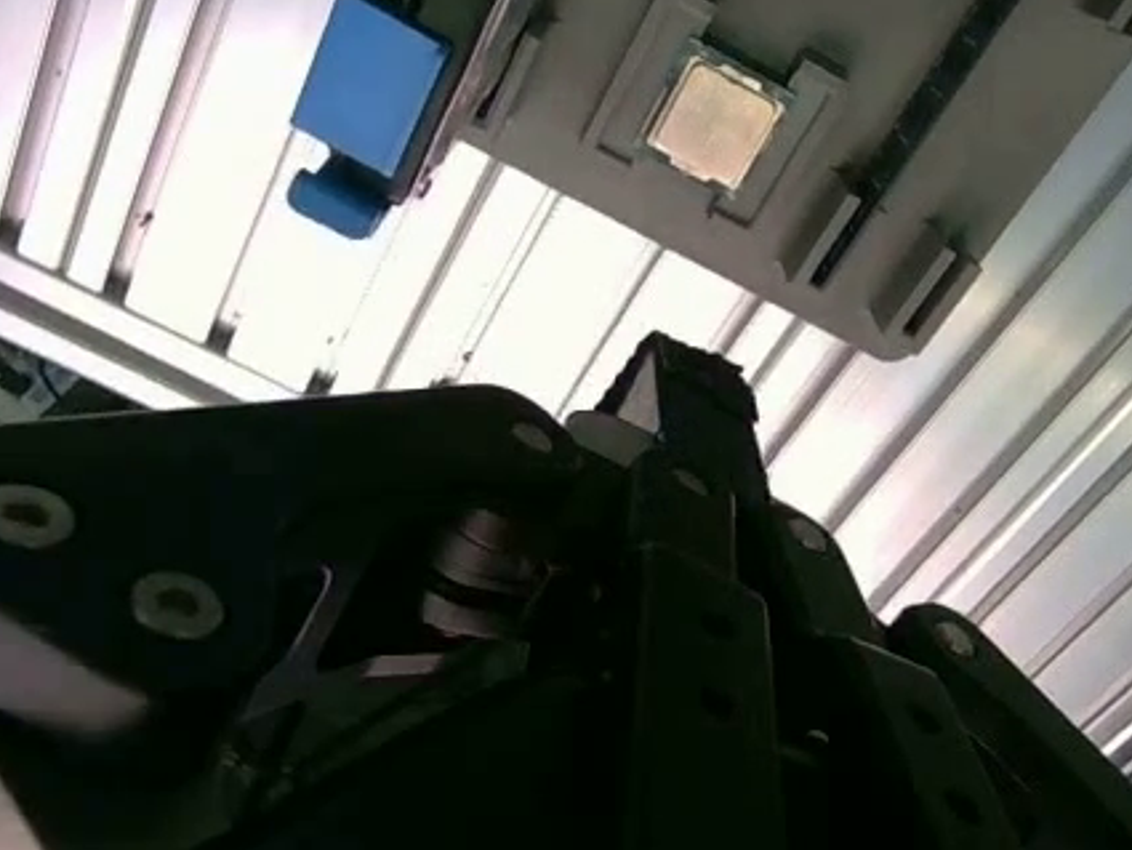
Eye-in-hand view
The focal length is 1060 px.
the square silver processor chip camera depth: 13 inches
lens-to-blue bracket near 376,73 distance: 7 inches
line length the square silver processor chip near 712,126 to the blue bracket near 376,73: 6 inches
